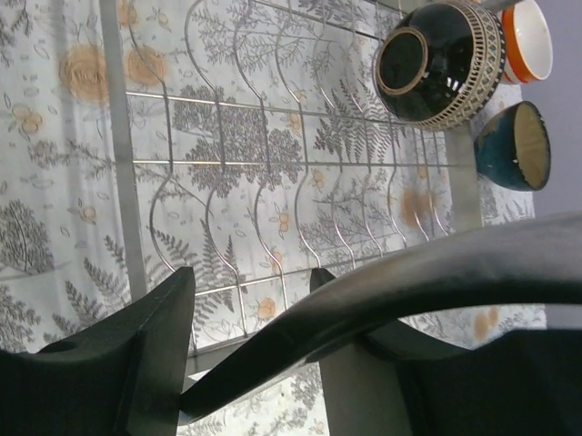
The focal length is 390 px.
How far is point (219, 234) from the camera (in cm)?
31.0
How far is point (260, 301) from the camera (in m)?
0.328
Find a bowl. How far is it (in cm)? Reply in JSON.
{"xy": [439, 59], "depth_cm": 29.9}
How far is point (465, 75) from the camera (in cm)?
29.7
